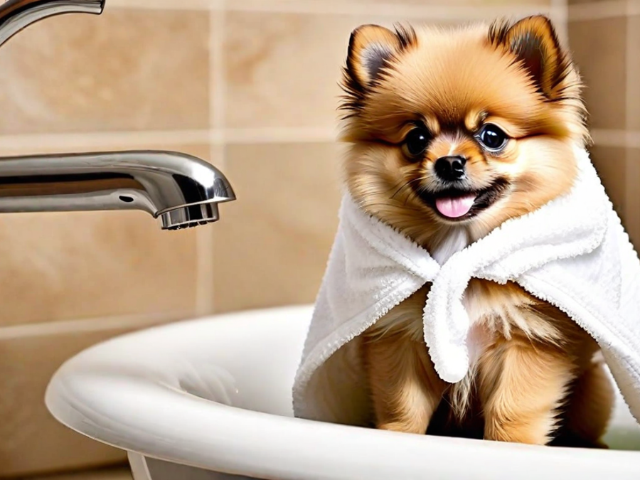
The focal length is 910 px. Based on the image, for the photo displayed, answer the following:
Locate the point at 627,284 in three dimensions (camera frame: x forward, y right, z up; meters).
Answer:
(0.64, 0.22, -0.03)

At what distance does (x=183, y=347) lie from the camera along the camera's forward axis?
780 mm

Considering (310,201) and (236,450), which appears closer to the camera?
(236,450)

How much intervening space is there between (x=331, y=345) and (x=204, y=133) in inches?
21.1

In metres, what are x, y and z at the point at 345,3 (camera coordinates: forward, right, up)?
(1.14, 0.03, 0.29)

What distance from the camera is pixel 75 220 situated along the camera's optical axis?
41.0 inches

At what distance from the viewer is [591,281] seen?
557 mm

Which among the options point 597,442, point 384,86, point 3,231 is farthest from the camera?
point 3,231

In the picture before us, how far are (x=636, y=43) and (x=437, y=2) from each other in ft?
0.85

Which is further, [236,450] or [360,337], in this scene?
[360,337]

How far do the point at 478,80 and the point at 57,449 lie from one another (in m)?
0.74

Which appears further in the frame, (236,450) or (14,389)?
(14,389)

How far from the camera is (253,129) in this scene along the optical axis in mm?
1117

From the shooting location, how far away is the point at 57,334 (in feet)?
3.43

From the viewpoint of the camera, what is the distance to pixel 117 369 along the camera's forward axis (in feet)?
2.14

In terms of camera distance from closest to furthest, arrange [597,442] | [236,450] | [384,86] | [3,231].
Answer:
[236,450]
[384,86]
[597,442]
[3,231]

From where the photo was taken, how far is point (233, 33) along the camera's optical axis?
1.09 meters

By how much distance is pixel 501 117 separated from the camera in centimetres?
54

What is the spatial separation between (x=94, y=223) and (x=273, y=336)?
0.29 metres

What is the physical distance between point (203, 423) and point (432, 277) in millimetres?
159

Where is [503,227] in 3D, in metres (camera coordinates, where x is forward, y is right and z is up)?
(0.54, 0.11, 0.01)

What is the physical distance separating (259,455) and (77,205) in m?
0.25

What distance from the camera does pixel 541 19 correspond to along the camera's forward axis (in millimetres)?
538
